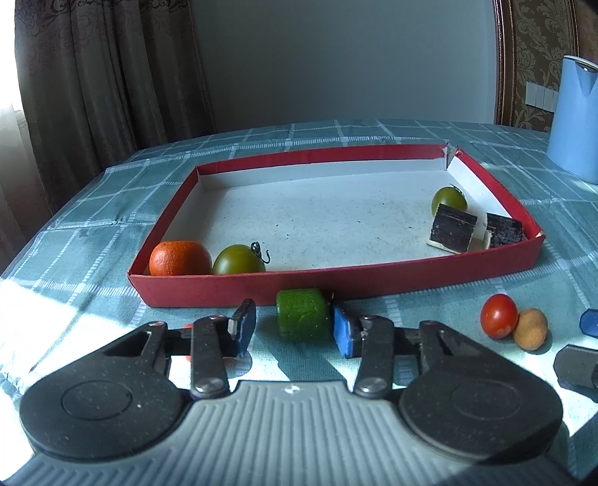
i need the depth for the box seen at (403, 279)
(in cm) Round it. 16 cm
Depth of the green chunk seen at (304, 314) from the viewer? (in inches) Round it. 6 in
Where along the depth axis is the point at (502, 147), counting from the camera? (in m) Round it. 0.39 m
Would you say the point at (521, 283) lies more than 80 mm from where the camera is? yes
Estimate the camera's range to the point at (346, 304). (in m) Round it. 0.18 m
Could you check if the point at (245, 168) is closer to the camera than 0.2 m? no
